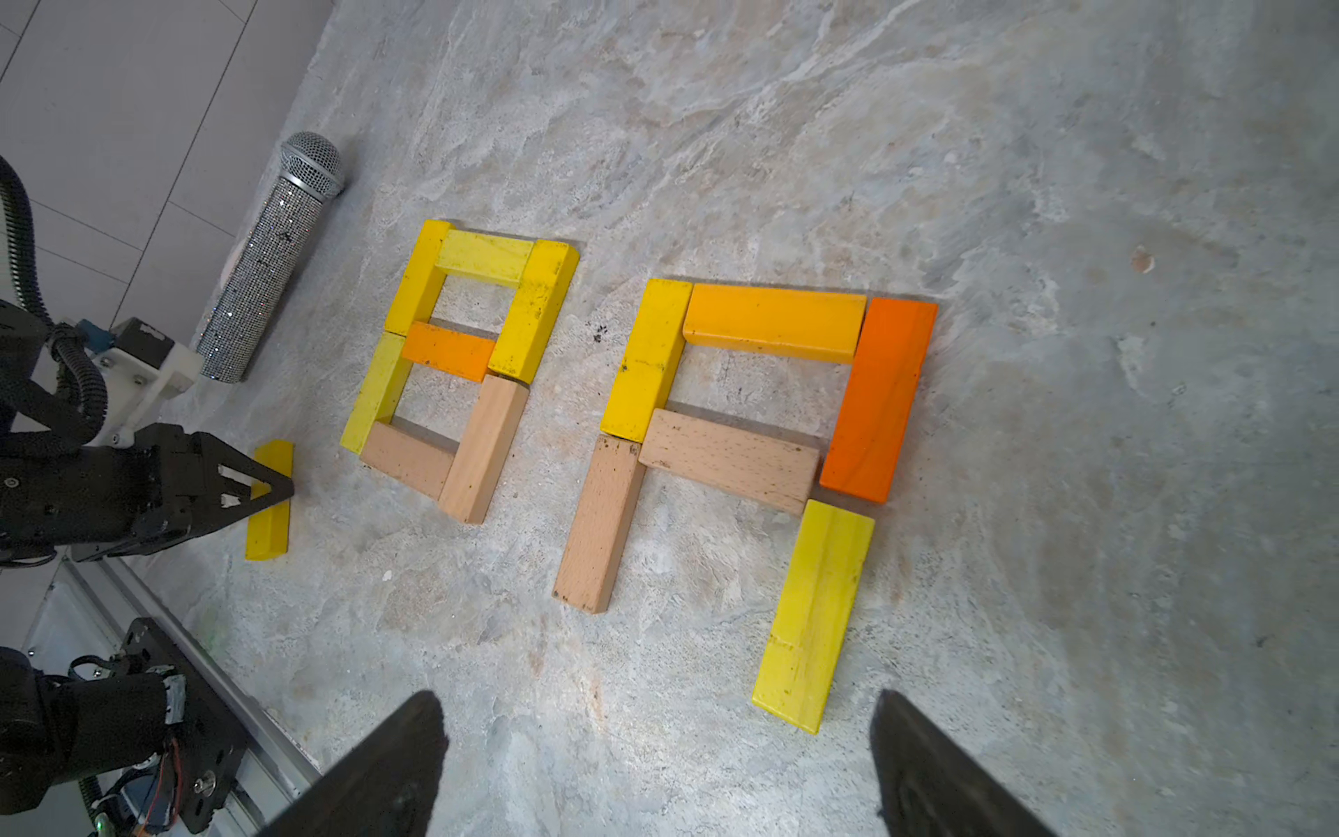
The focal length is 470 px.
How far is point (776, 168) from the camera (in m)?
0.285
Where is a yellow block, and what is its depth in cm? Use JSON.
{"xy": [816, 602], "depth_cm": 21.1}
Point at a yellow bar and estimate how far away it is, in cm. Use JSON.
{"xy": [769, 321], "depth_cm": 24.9}
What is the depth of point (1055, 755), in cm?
18.0
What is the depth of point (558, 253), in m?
0.319
